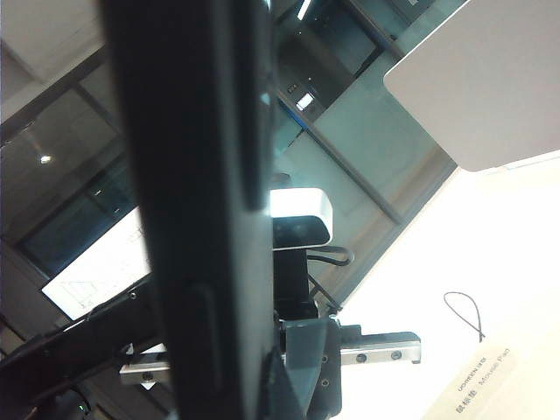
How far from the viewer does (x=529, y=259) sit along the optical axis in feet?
2.009

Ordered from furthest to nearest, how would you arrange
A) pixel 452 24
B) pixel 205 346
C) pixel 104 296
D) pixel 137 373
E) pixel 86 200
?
1. pixel 86 200
2. pixel 104 296
3. pixel 452 24
4. pixel 137 373
5. pixel 205 346

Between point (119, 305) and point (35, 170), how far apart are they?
3.086 m

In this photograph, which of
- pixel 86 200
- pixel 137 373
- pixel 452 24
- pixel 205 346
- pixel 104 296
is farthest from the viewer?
pixel 86 200

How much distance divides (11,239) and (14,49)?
1.496 metres

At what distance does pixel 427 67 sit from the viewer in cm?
84.3

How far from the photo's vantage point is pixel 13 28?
2.112m

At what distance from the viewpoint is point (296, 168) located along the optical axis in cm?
323.5

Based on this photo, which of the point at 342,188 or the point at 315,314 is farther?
the point at 342,188

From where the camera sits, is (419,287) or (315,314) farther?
(419,287)

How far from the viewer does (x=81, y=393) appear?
0.370m

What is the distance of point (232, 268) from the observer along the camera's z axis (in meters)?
0.061

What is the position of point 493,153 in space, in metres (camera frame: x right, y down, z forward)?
(0.459, -0.122, 0.882)

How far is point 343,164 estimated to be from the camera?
10.718 feet

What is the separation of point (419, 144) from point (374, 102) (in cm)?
51.8

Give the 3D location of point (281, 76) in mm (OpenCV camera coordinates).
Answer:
(-32, -1099, 3311)

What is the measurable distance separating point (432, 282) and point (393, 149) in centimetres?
272.7

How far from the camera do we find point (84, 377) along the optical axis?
34.3 centimetres

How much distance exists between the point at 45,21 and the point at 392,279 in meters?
2.389

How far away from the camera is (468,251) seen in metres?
0.757

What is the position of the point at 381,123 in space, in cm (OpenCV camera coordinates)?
(80.8, -71.6, 335.5)

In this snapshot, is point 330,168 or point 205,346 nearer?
point 205,346

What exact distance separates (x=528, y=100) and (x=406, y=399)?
55.6 centimetres
